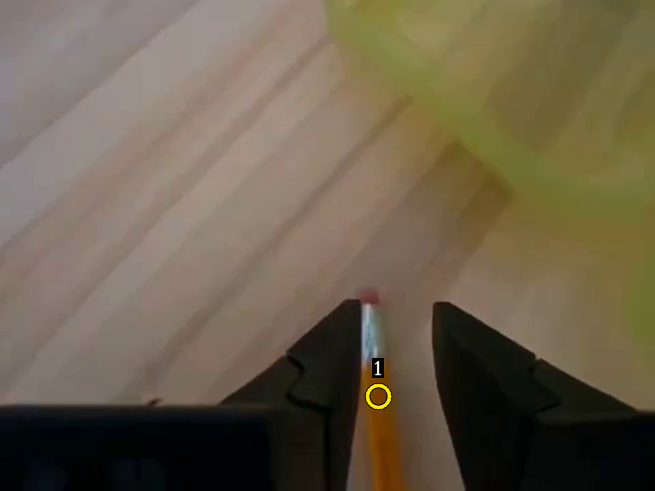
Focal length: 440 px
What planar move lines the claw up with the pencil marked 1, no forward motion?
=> 0.6 cm left, 2.6 cm down
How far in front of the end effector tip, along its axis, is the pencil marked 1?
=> 0.6 cm
